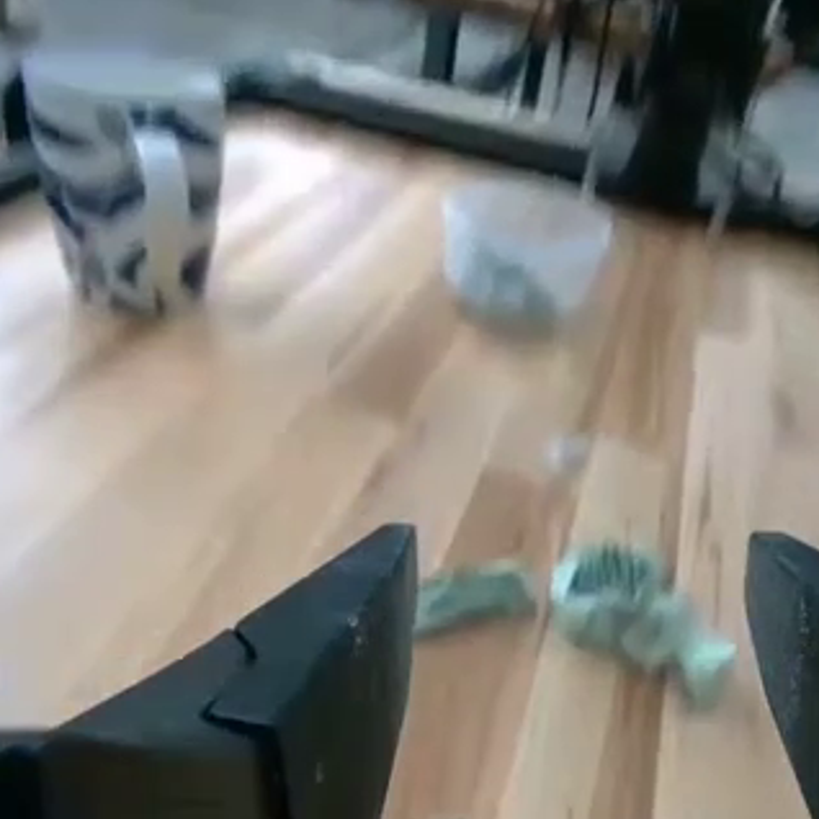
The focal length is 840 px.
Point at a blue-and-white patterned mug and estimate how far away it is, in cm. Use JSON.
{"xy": [127, 112], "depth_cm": 34.7}
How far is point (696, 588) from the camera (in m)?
0.325
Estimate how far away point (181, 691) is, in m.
0.063
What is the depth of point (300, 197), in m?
0.571
